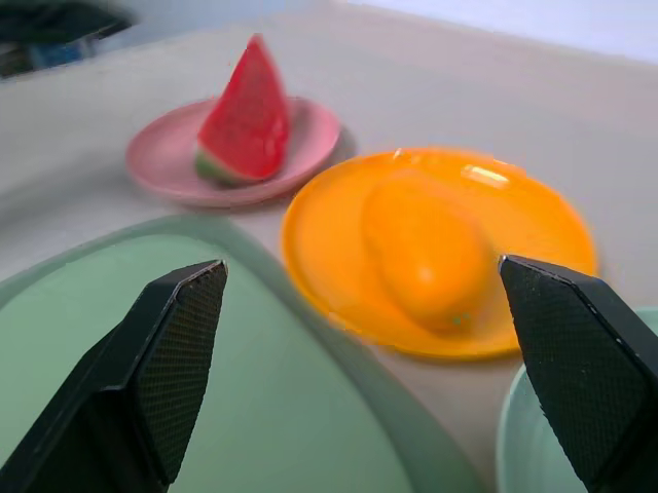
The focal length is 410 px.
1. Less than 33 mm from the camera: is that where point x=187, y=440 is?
No.
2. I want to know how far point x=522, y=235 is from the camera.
Close to 260 mm.
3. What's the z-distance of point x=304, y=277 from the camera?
238 mm, roughly.
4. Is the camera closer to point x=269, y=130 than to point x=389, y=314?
No.
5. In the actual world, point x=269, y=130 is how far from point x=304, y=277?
Around 167 mm, point to point.
